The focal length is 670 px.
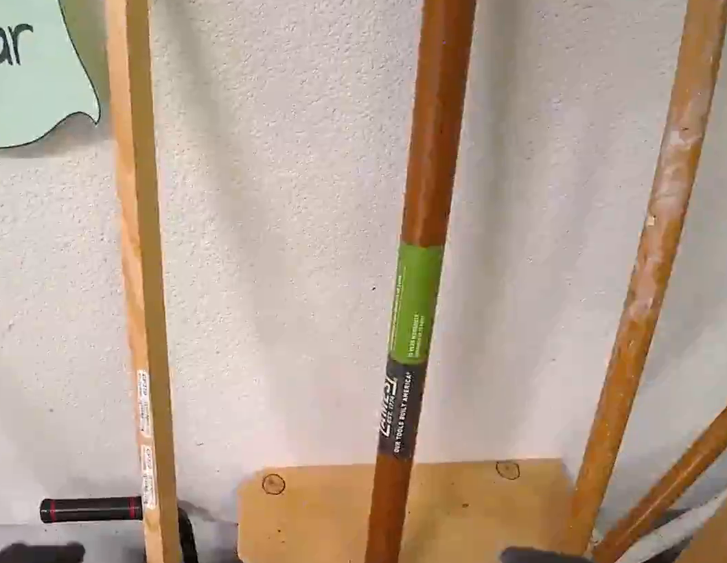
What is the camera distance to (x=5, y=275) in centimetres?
56.1

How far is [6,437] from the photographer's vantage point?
68.4 centimetres

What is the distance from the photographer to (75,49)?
1.447 ft

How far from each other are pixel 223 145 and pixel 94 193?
114 mm

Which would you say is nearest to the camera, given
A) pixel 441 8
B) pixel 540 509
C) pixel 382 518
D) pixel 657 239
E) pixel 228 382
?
pixel 441 8

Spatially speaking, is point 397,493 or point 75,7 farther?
point 397,493

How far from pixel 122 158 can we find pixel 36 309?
245 mm

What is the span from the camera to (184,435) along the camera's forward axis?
2.314 feet

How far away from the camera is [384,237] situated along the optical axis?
582 millimetres

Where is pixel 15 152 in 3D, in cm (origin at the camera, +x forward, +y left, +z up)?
(50.0, 26.8, 10.7)

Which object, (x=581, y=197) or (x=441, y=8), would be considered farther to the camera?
(x=581, y=197)

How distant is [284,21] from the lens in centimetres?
47.3

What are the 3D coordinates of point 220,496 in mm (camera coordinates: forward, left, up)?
(781, 172, -260)

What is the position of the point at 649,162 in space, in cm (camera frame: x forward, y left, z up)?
(56.2, -23.5, 9.9)

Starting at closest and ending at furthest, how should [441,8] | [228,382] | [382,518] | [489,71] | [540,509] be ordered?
[441,8]
[489,71]
[382,518]
[228,382]
[540,509]

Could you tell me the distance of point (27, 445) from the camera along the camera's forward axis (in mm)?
695

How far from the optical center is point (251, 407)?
2.258 feet

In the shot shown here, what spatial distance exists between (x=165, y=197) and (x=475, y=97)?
0.253 m

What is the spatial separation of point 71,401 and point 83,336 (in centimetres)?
9.6

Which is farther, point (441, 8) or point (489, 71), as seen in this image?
point (489, 71)

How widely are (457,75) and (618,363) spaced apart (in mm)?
232

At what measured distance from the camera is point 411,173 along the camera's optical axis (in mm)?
440

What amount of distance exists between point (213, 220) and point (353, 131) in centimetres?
13.4
